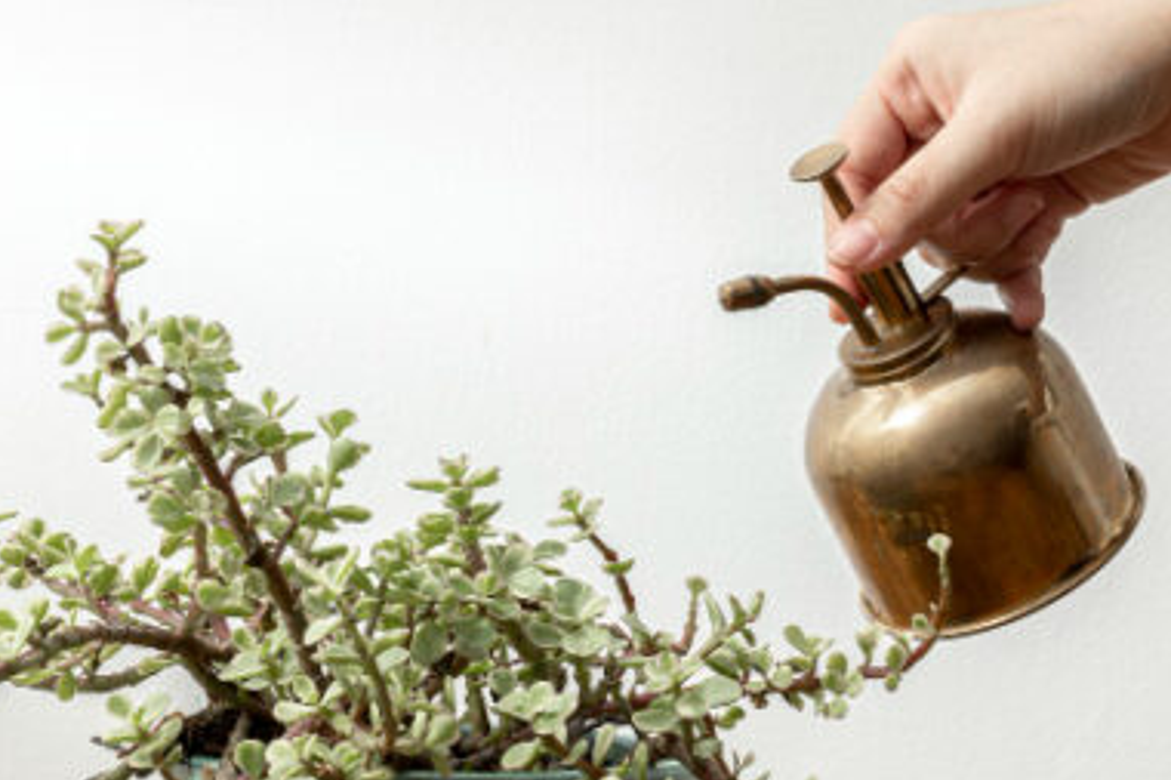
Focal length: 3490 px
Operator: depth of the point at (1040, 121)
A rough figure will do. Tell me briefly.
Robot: Roughly 1.10 m from the viewpoint.
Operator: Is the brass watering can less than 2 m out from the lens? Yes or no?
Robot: Yes.
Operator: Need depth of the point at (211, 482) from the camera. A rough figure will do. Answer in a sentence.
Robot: It's 1.03 m away.
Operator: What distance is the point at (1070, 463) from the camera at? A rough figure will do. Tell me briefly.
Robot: Around 1.08 m.
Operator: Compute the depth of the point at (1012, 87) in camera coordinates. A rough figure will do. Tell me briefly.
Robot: Roughly 1.10 m.
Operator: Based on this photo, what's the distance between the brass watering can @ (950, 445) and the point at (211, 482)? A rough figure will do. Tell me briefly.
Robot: ~0.23 m
